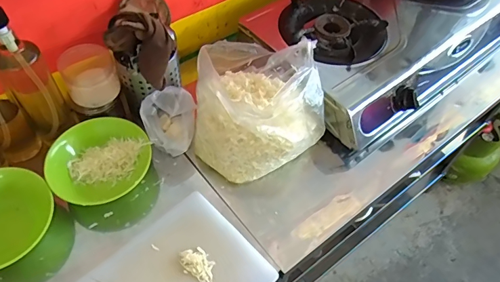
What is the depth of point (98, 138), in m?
0.64
